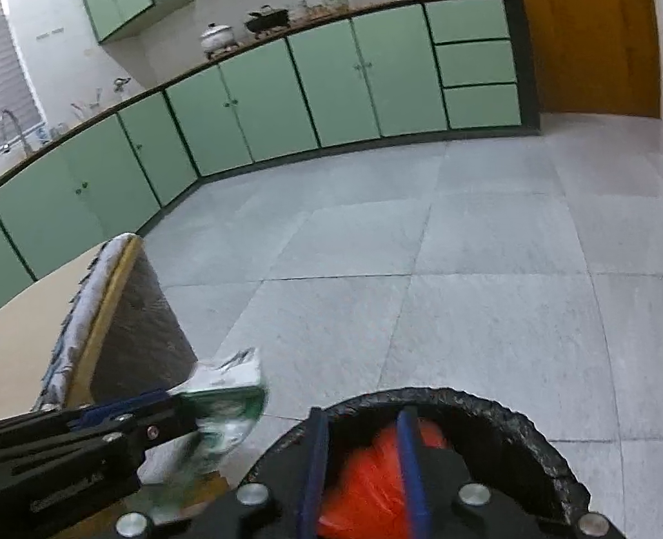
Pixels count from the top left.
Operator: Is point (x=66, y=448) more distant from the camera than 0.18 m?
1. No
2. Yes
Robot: 1
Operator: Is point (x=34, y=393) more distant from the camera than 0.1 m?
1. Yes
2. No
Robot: 1
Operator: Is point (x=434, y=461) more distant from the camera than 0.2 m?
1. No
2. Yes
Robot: 1
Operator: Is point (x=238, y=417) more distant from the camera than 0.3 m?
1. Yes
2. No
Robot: 2
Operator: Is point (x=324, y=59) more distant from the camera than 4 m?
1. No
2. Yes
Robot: 1
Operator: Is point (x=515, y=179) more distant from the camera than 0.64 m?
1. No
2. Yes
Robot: 2
